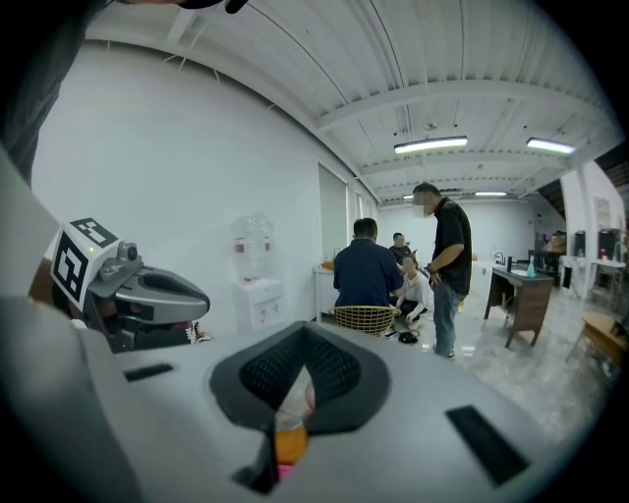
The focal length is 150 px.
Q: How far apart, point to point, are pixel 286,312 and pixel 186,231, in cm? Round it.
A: 121
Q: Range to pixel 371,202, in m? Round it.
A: 4.70
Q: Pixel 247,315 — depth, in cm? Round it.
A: 92
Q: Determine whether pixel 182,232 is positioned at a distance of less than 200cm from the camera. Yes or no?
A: Yes.
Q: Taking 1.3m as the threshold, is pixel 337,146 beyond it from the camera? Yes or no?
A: Yes.
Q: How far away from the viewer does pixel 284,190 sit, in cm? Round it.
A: 151
